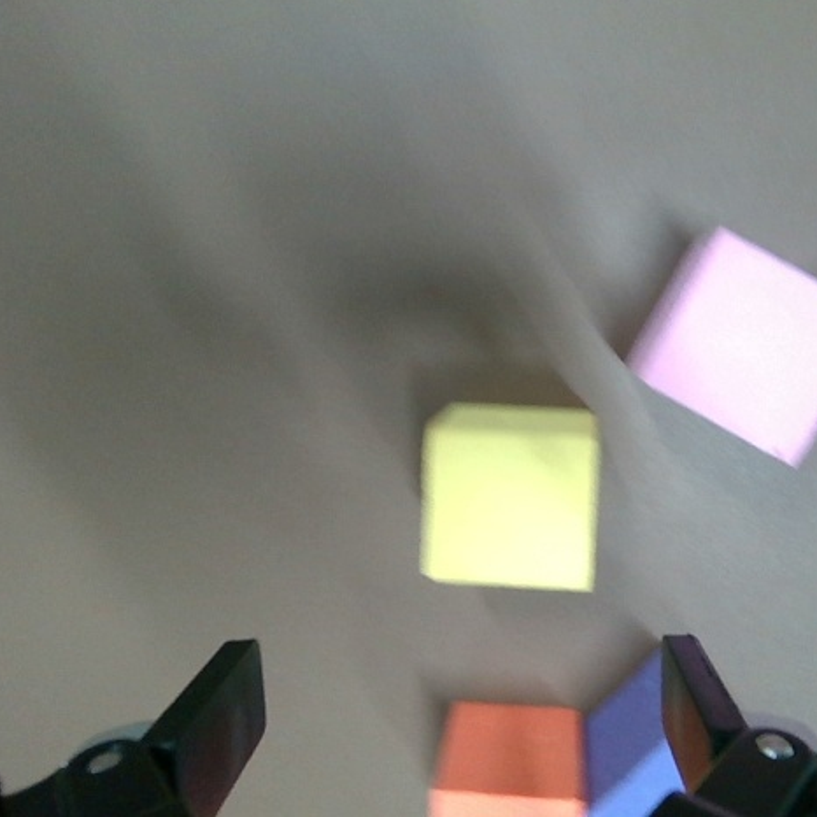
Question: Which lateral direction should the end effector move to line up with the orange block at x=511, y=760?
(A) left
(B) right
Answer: B

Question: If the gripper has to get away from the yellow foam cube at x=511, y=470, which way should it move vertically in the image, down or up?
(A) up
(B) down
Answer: B

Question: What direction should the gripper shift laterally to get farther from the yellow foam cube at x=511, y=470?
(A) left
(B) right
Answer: A

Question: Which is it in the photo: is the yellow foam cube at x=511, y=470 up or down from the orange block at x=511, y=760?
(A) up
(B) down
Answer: A

